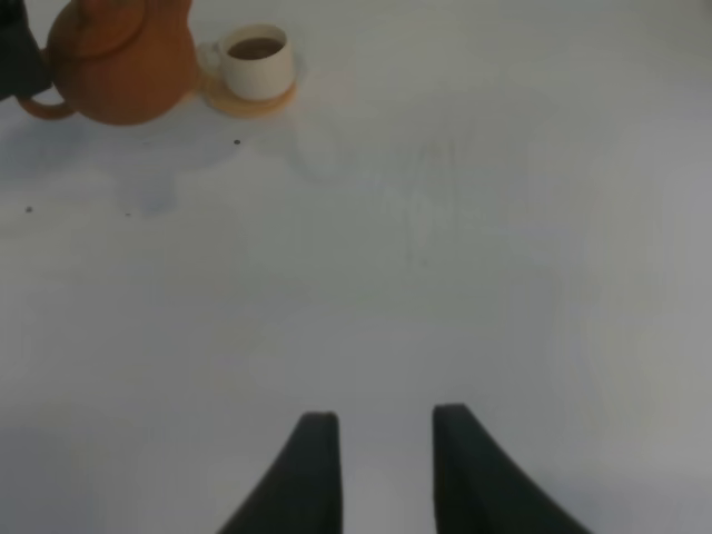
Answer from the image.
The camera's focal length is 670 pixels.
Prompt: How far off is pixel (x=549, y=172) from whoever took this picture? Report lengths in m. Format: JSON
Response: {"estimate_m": 0.478}

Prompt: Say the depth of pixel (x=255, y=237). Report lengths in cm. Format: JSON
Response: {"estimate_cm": 44.7}

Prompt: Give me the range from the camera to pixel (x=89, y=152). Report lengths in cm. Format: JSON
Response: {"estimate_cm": 50.1}

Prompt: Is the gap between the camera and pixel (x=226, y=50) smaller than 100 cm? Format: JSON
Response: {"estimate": true}

